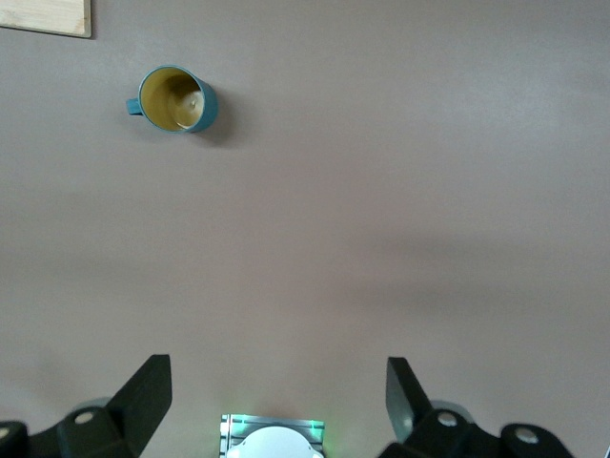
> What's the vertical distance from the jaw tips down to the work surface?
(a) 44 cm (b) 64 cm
a
